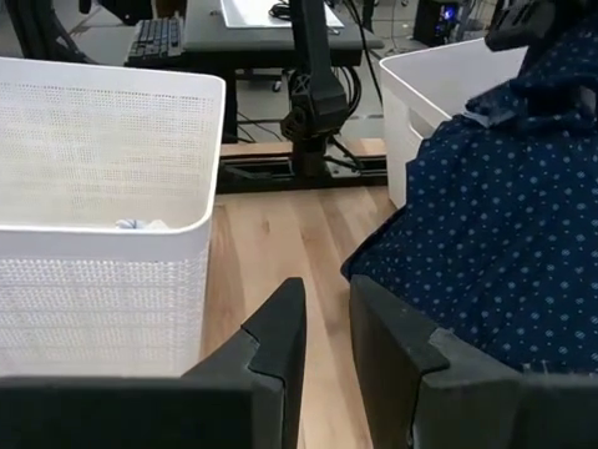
Quick one: depth of the spot at column 525, row 120? In centimeters, please. Return JSON.
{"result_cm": 34.1}
What distance separates the spot at column 553, row 173 from the camera? In centimeters, please. Return JSON.
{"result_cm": 32.5}
How far does the spot at column 566, row 90 sit from the spot at column 45, row 102? In centimeters, please. Return JSON.
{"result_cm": 52.9}
